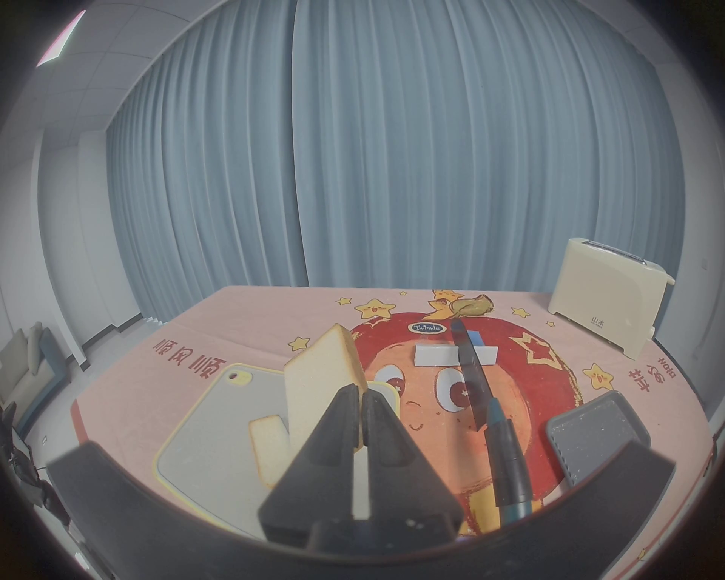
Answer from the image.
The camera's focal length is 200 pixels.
The camera sees the surface at (306, 398) at a depth of 10.8 centimetres.
A string stretched from the surface at (304, 366) to the surface at (202, 379) would measure 23.8 centimetres.
Of the surface at (399, 316) and the surface at (413, 269), the one nearer the lens is the surface at (399, 316).
A string stretched from the surface at (399, 316) to the surface at (188, 313) would measure 53.4 centimetres.
Comparing how far the surface at (202, 379) and the surface at (188, 313) are from the camera, the farther is the surface at (188, 313).
The estimated depth of the surface at (225, 389) from the camera is 21.1 centimetres.
The segment joining the surface at (306, 398) and the surface at (413, 269) has a length of 88.0 centimetres.
